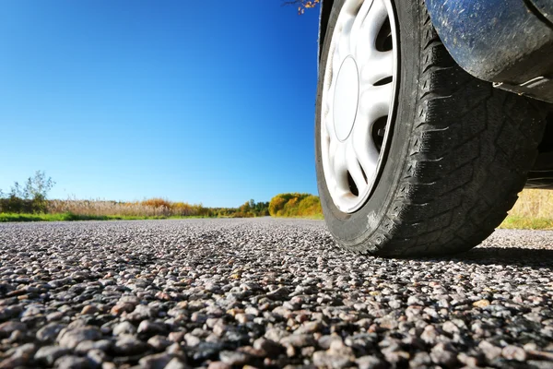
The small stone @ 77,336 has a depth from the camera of 12 centimetres.
